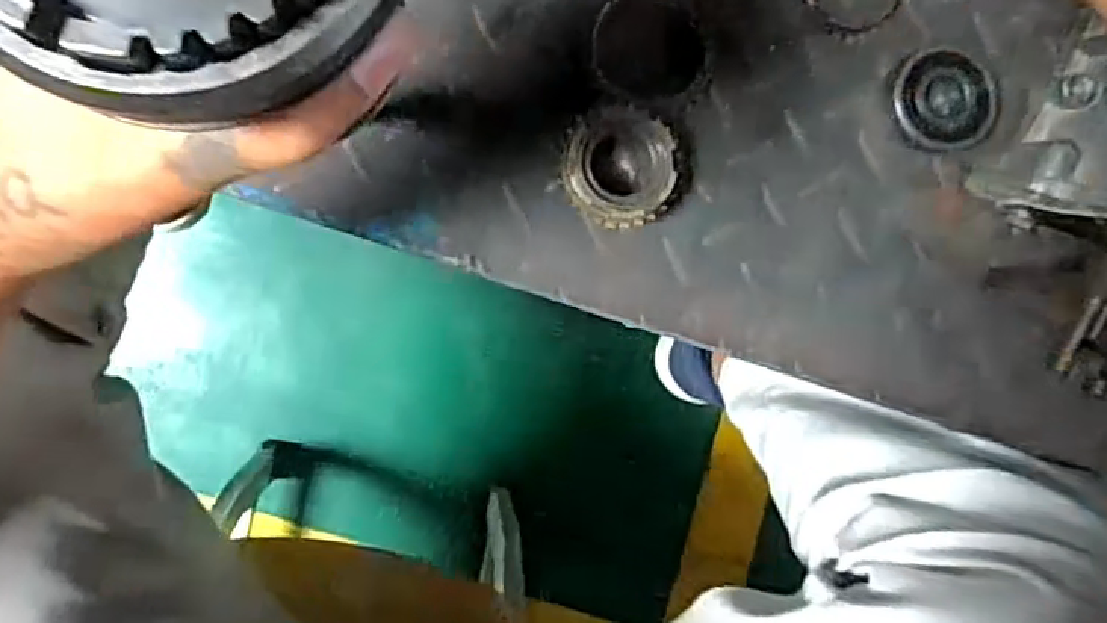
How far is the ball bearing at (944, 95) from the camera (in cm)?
42.3
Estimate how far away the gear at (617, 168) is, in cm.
40.3
